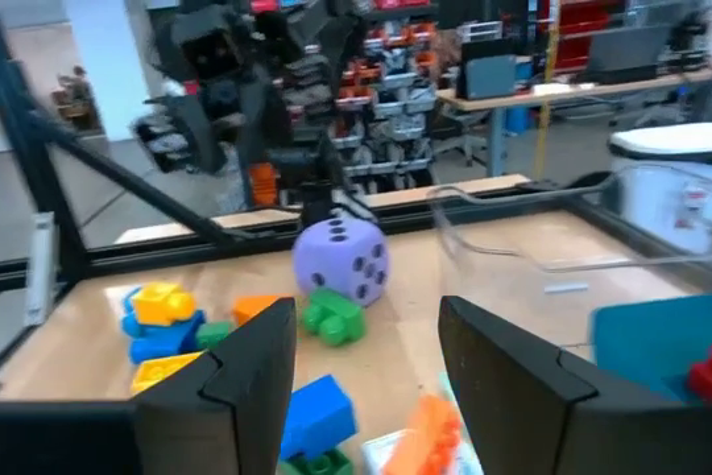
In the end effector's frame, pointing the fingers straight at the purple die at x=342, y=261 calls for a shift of 5 millimeters right and 117 millimeters down.
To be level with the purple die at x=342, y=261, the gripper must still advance 302 millimeters.
